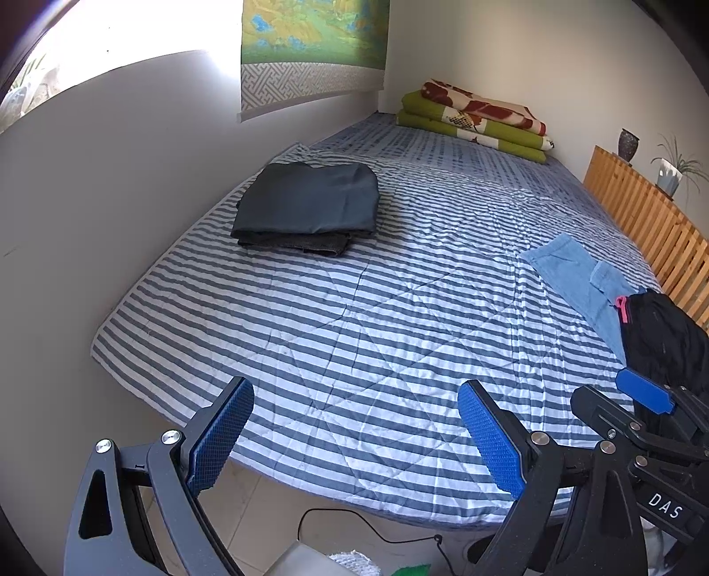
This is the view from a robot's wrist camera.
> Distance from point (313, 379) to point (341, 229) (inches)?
12.7
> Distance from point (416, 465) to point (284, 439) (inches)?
6.6
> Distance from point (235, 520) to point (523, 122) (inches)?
96.9
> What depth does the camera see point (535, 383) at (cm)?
36.6
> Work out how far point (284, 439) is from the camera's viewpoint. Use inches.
12.2
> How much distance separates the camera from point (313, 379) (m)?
0.380
